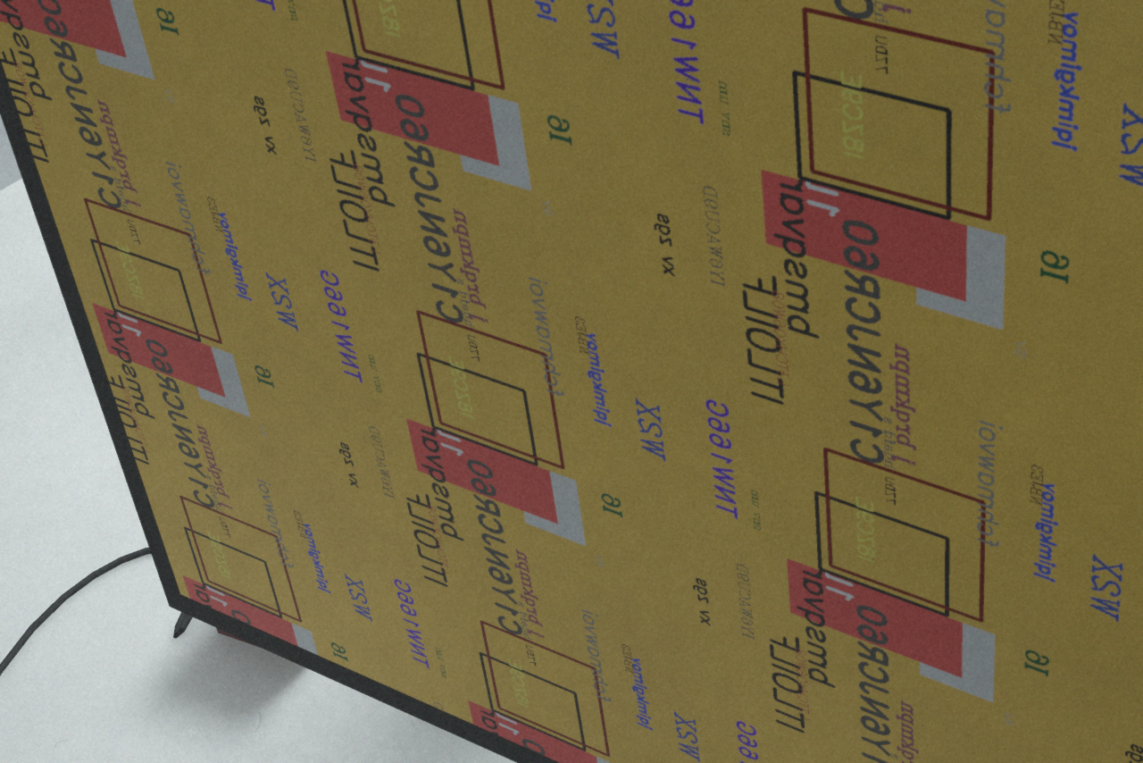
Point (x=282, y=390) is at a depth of 60.4 cm.
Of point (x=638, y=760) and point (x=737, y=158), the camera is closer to point (x=737, y=158).
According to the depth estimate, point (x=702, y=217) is 46.5 cm from the camera.
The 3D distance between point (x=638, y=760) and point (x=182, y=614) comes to 34.6 cm.
